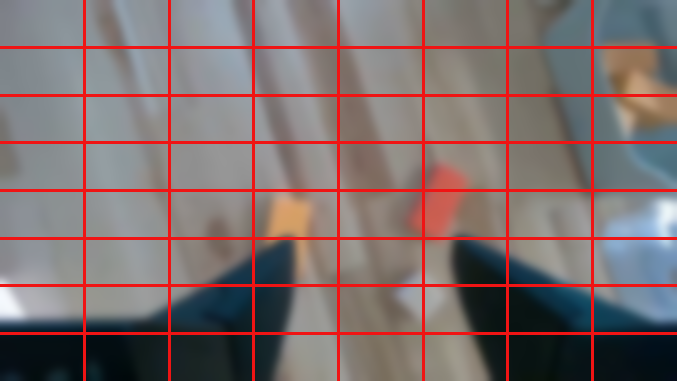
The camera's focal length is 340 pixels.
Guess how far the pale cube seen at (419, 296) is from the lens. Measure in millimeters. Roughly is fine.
287 mm, roughly.
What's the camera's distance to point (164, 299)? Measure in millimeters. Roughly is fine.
It's about 261 mm away.
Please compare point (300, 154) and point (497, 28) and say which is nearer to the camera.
Should be point (300, 154).
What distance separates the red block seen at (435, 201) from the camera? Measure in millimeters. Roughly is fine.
Roughly 290 mm.
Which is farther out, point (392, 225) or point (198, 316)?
Point (392, 225) sits farther back.
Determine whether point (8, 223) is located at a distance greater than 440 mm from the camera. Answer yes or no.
no
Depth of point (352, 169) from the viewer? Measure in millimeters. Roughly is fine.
296 mm or so.
